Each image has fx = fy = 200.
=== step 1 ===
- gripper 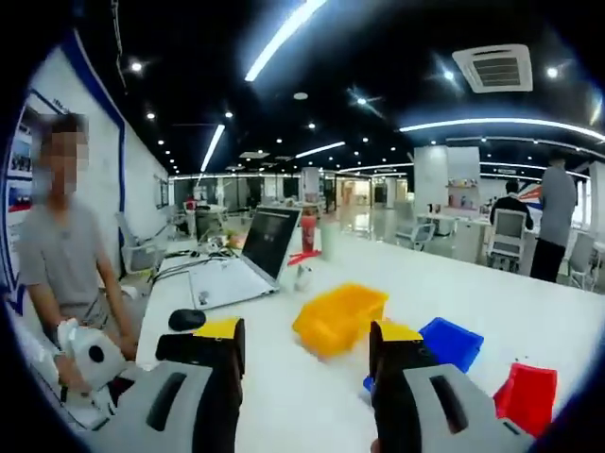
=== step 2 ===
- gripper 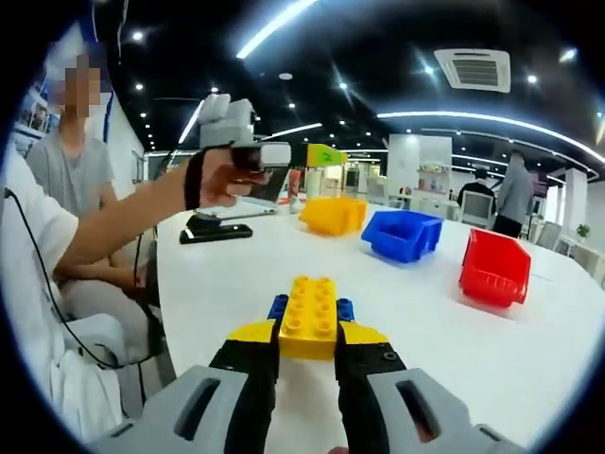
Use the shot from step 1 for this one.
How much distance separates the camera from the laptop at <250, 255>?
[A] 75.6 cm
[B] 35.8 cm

[A]

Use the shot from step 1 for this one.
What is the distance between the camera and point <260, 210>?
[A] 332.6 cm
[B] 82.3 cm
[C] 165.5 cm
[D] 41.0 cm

[B]

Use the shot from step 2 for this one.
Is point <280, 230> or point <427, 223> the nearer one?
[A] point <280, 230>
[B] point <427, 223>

[B]

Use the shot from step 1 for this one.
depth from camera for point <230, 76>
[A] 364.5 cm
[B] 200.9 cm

[B]

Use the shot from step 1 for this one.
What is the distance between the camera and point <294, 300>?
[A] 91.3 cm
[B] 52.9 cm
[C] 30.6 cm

[B]

